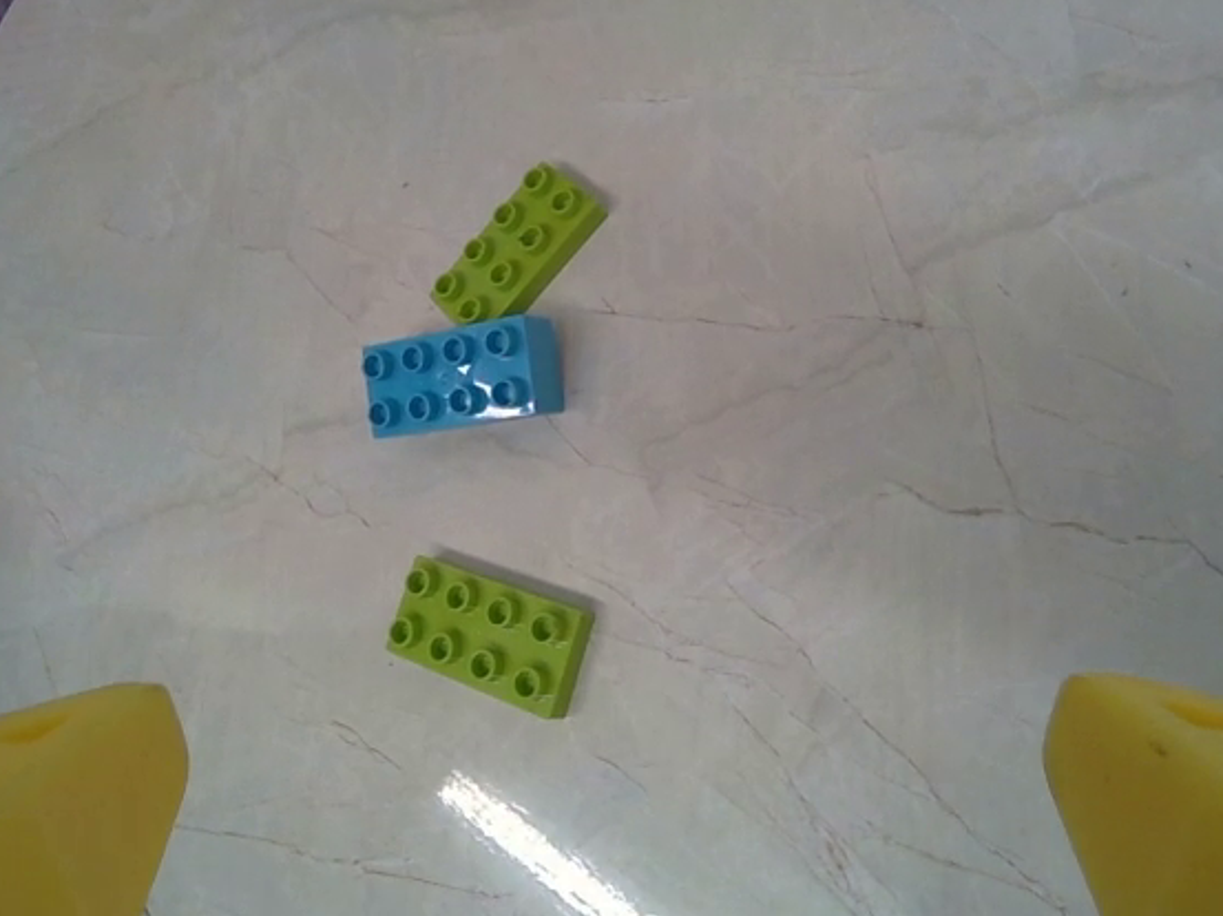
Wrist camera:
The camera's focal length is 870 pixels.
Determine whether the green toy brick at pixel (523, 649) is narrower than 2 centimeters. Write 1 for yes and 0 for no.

0

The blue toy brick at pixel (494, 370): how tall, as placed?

2.8 centimeters

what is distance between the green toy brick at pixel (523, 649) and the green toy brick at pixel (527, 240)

13.5 centimeters

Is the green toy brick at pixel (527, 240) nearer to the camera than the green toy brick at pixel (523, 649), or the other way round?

the green toy brick at pixel (523, 649)

